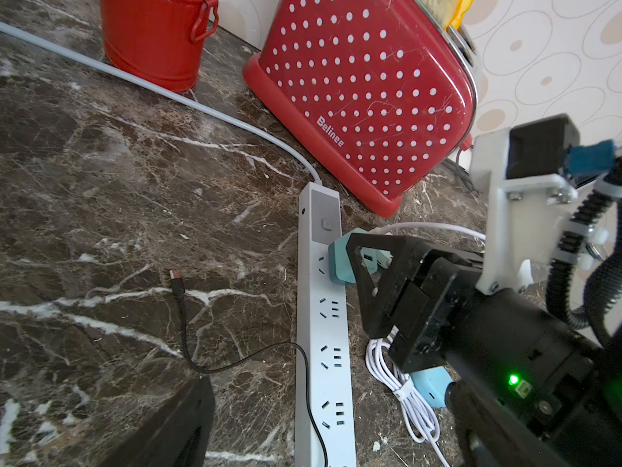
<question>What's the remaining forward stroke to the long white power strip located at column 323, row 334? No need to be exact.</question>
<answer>That'd be 5 in.</answer>
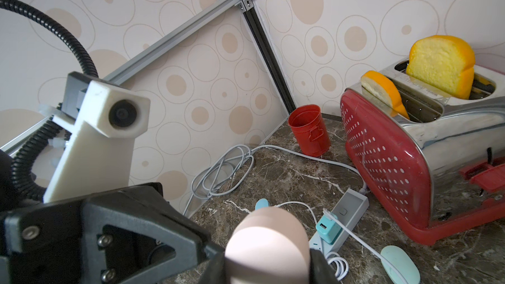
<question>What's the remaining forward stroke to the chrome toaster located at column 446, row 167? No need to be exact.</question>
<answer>That'd be 5 in.</answer>
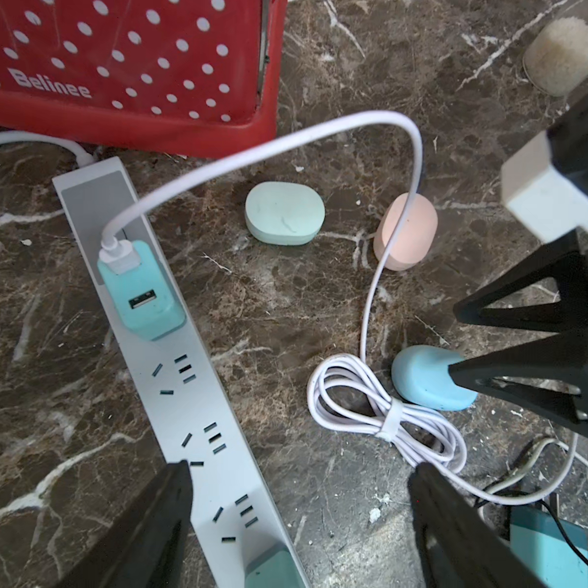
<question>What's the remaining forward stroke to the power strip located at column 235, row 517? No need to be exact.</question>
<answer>That'd be 2 in.</answer>
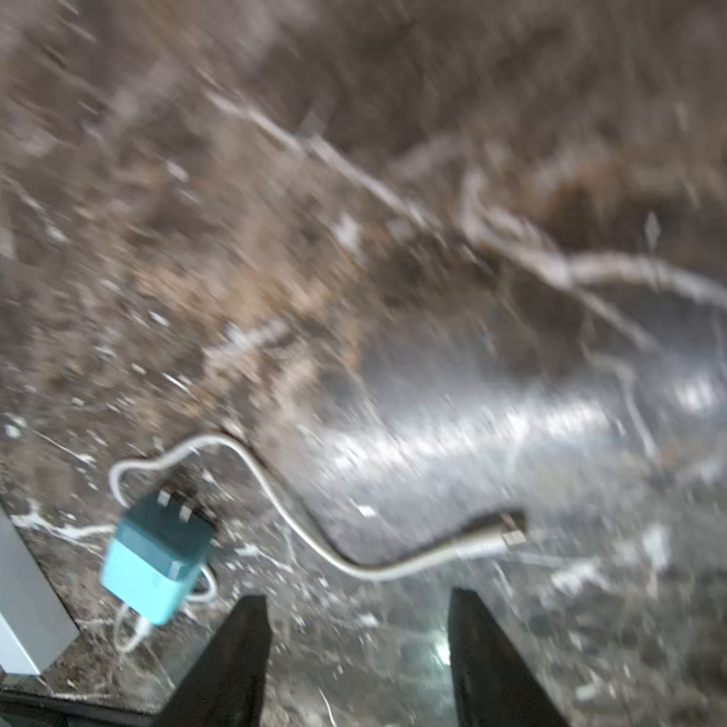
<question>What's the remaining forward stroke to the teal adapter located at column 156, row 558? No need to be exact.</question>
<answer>That'd be 3 in.</answer>
